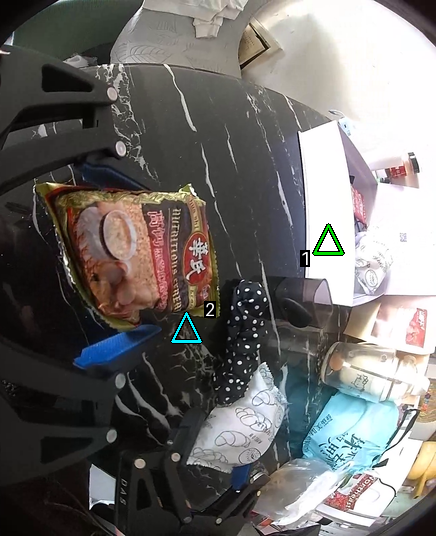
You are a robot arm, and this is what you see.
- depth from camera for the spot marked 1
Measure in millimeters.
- approx. 200 millimeters
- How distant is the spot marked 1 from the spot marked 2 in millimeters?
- approx. 170 millimeters
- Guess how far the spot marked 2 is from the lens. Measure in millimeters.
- approx. 139 millimeters
